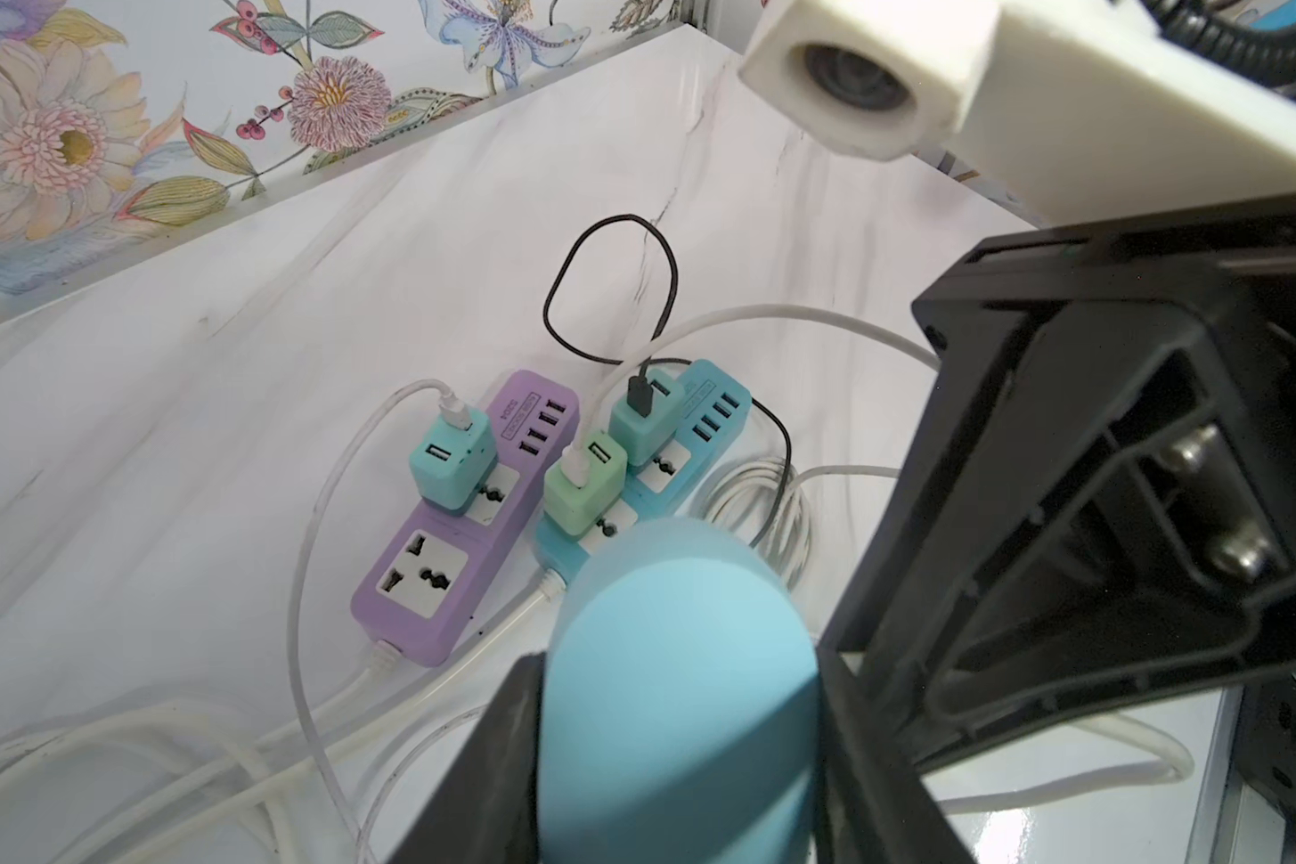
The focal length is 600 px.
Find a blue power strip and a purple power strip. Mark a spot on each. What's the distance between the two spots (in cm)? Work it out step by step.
Blue power strip: at (660, 485), depth ~ 35.1 cm
Purple power strip: at (417, 597), depth ~ 30.0 cm
Gap in the image plane ~ 12.6 cm
Depth gap = 35.1 - 30.0 = 5.1 cm
Total distance = sqrt(gap in the image plane**2 + depth gap**2) = sqrt(12.6**2 + 5.1**2) = 13.6 cm
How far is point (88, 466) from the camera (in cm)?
34.8
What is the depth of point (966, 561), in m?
0.092
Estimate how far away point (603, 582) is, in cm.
8.2
